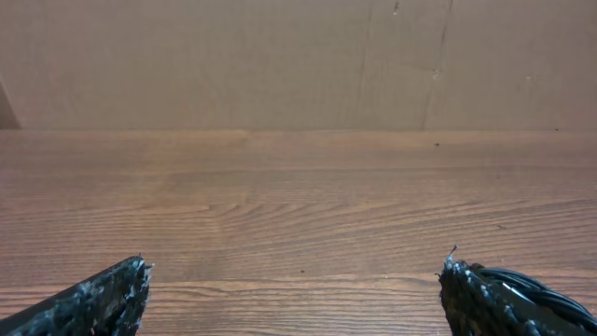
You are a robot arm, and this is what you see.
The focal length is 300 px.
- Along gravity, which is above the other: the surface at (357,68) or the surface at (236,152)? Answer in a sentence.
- The surface at (357,68) is higher.
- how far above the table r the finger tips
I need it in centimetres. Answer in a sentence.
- The drop is 16.8 cm.
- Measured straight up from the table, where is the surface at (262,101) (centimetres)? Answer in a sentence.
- It's 5.7 cm up.
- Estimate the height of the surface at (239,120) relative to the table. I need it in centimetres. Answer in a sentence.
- Its height is 1.9 cm.
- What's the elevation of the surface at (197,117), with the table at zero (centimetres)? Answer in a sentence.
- Its height is 2.3 cm.
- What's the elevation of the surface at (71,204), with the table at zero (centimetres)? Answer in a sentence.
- It's 0.0 cm up.
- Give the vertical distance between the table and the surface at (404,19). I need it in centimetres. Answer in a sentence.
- It's 20.7 cm up.
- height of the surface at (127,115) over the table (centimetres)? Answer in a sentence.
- Its height is 2.8 cm.
